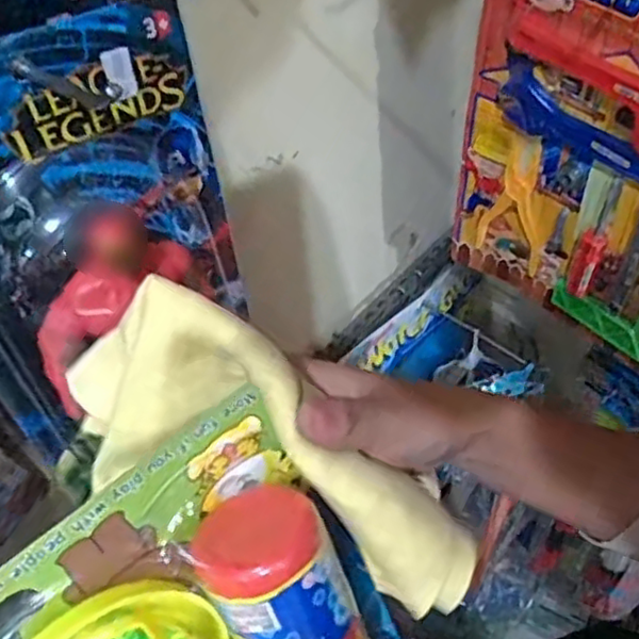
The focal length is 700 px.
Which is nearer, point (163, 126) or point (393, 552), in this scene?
point (393, 552)

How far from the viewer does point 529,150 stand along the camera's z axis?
59.2 cm

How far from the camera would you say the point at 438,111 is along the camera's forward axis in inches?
32.07

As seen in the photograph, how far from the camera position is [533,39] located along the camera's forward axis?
1.695 ft

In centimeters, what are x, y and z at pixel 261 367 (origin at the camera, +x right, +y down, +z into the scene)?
(-2.0, 1.7, 25.2)

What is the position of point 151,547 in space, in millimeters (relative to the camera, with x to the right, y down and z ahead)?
(-60, 83, 259)

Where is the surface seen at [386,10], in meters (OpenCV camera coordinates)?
(0.067, -0.299, 0.685)

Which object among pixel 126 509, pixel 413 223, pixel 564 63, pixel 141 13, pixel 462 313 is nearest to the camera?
pixel 126 509

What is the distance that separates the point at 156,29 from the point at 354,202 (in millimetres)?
483

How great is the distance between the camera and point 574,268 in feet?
1.98

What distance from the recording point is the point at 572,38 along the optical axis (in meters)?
0.49

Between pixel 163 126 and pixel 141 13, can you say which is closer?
pixel 141 13

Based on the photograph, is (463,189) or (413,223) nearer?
(463,189)

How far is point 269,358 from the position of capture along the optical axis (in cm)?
25.4

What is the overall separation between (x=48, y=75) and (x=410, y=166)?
1.882 feet

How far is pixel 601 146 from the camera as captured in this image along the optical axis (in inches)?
20.33

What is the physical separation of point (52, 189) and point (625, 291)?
0.47 meters

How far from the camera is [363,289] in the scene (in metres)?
0.89

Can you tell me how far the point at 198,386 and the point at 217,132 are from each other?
0.39m

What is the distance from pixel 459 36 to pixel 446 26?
0.02 meters

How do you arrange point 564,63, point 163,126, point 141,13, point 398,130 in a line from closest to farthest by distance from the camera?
point 141,13 → point 163,126 → point 564,63 → point 398,130

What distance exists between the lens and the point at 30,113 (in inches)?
12.26

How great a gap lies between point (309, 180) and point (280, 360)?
46.4 centimetres
